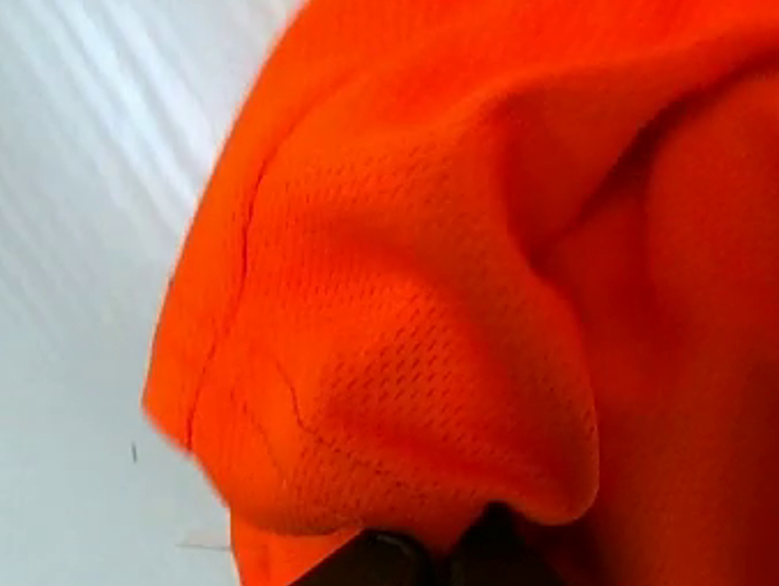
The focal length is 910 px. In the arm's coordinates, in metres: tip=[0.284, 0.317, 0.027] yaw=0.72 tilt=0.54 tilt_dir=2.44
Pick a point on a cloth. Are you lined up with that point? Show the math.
Cloth: pixel (425, 430)
Where the gripper would land: (466, 431)
Gap right in the image ~ 0.002 m
Gap up in the image ~ 0.022 m
Image right, in the arm's axes = (cos(yaw), sin(yaw)) = (cos(0.72), sin(0.72)) = (0.752, 0.659)
Image up, in the arm's axes = (-sin(yaw), cos(yaw)) = (-0.659, 0.752)
Move = gap right * image right + gap up * image up = 0.002 * (0.752, 0.659) + 0.022 * (-0.659, 0.752) = (-0.013, 0.018) m
New position = tip + move = (0.284, 0.317) + (-0.013, 0.018) = (0.271, 0.335) m
Length of the move = sqrt((-0.013)**2 + 0.018**2) = 0.022 m
Lined up (within 0.02 m)? 0.022 >= 0.02, so no
